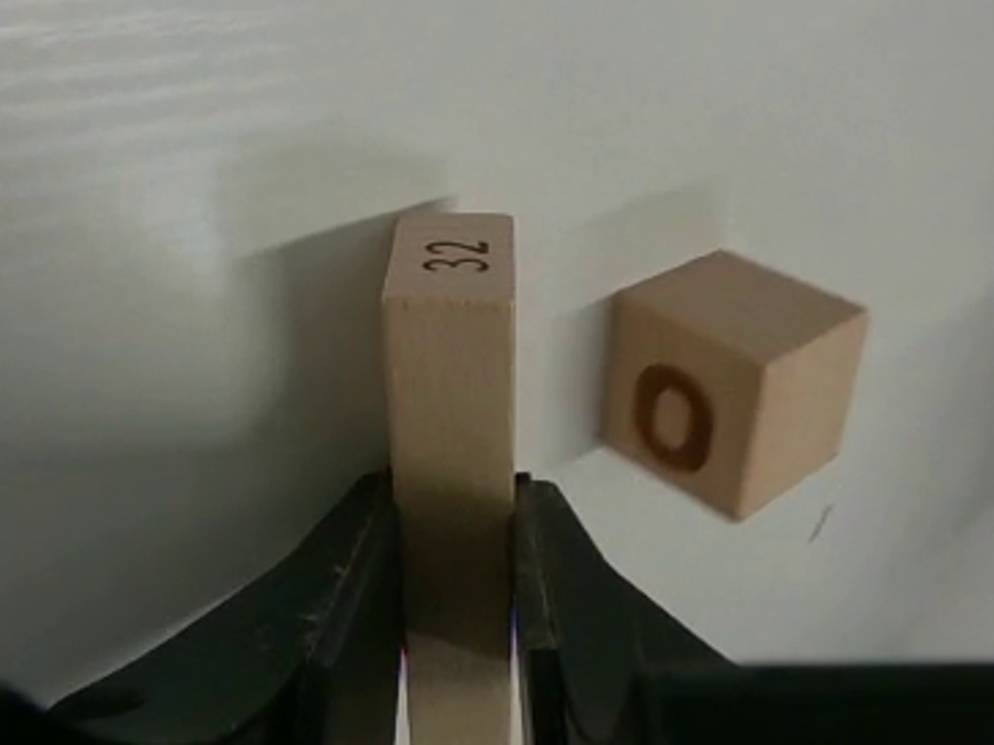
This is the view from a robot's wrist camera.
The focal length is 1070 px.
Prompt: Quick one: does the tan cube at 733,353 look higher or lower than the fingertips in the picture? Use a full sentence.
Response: The tan cube at 733,353 is higher in the picture.

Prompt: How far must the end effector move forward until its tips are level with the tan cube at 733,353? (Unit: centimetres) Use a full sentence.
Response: The forward distance from the fingertips along the gripper's pointing direction to the tan cube at 733,353 is 2.2 centimetres.

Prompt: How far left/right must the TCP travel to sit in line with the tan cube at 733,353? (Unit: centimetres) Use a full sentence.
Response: The TCP must translate sideways to align with the tan cube at 733,353, by 4.1 centimetres right.

